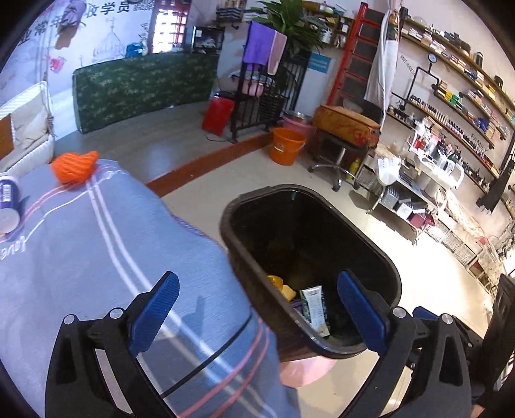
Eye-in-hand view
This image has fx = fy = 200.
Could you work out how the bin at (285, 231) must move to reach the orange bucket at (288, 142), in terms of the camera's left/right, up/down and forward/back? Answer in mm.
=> Right: 180 mm, up: 617 mm and forward: 1063 mm
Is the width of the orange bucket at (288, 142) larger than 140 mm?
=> Yes
